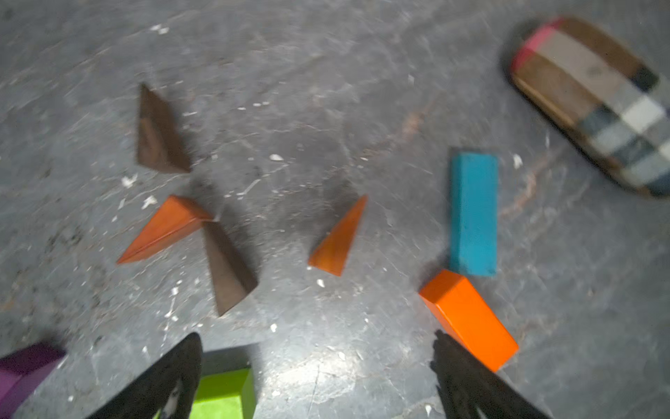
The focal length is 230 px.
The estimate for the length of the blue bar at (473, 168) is 90 mm.
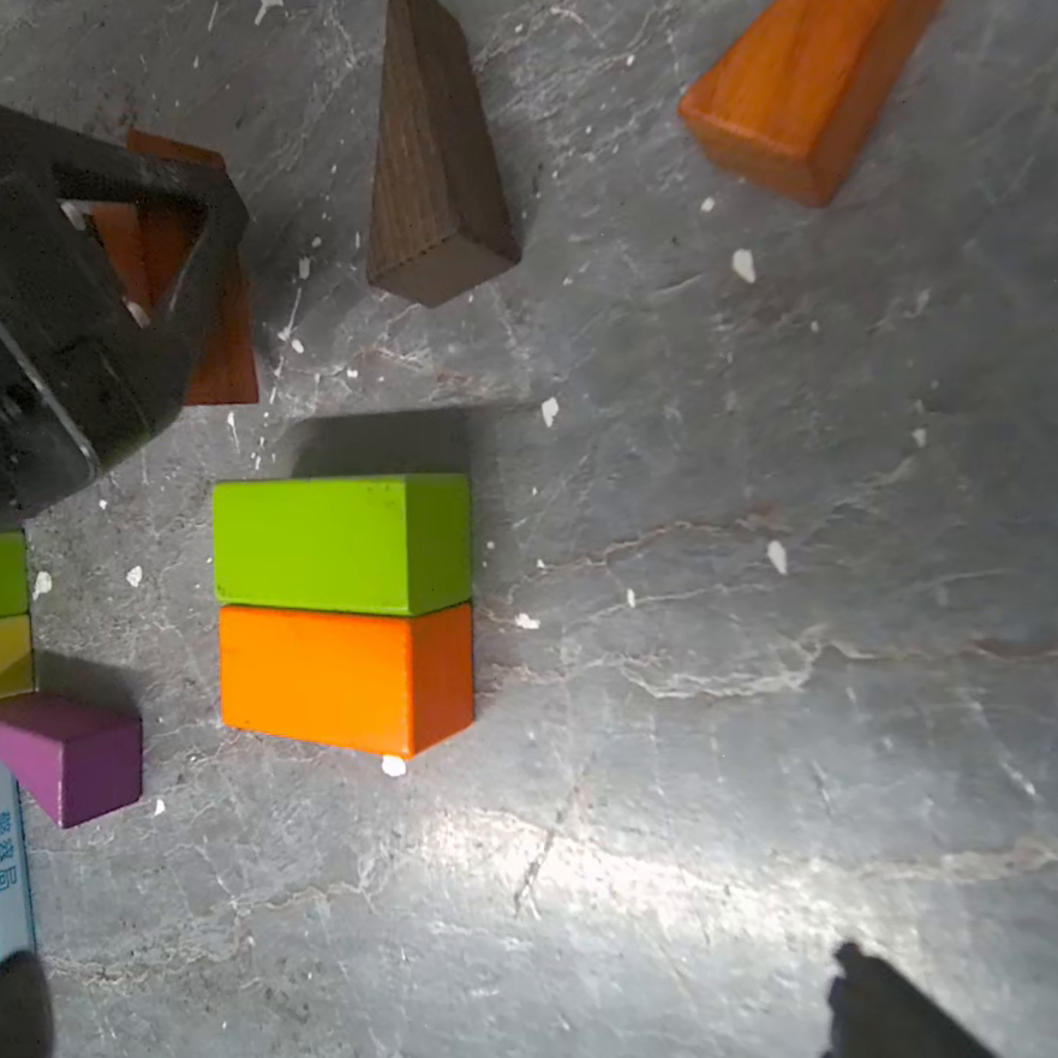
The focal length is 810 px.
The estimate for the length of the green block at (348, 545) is 65 mm.
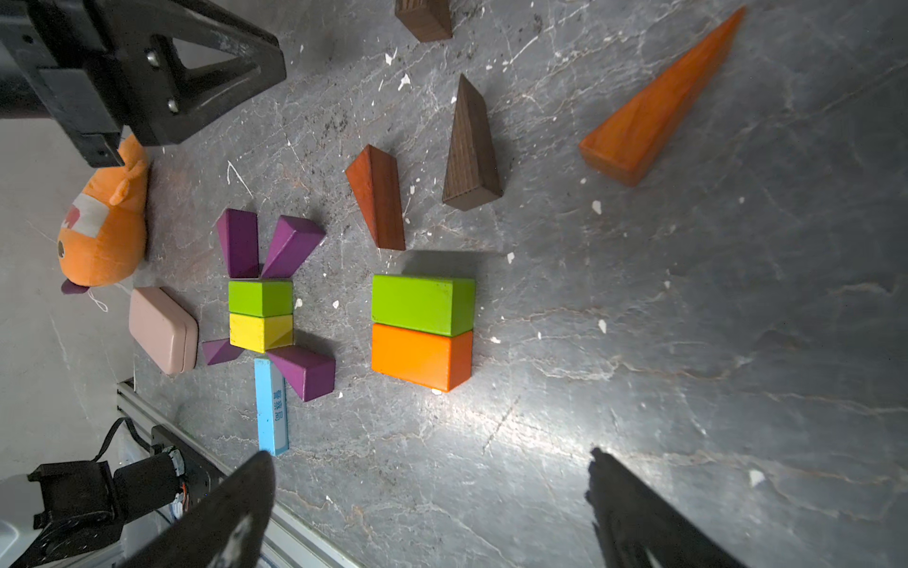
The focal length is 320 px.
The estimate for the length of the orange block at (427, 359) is 64 mm.
